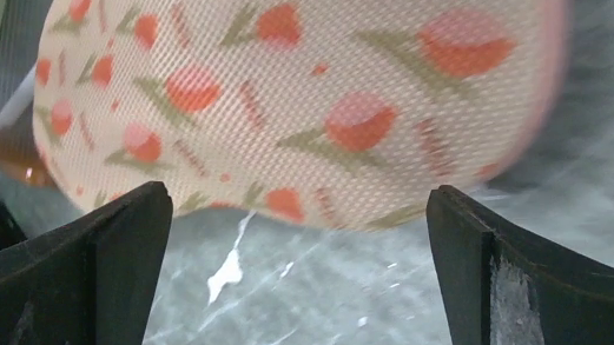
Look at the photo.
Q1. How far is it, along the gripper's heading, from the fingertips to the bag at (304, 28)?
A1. Counting only the direction the gripper points, the bag at (304, 28) is ahead of the jaw tips by 3.1 in.

